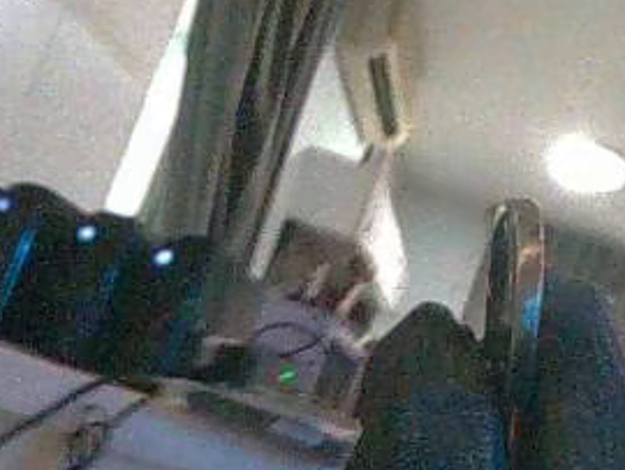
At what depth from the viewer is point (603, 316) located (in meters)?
0.083

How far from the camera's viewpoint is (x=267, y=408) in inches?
20.86

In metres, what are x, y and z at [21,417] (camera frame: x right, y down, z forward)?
(-0.174, 0.111, 0.574)

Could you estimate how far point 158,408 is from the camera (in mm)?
522

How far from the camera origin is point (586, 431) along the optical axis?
0.069 m

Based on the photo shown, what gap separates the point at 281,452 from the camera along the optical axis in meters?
0.507

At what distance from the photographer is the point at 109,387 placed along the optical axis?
22.46 inches

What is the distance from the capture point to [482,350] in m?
0.087

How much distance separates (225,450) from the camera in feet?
1.799

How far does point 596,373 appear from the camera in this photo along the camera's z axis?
7.5 cm

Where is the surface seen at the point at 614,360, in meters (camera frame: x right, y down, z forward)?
(0.026, 0.011, 0.077)
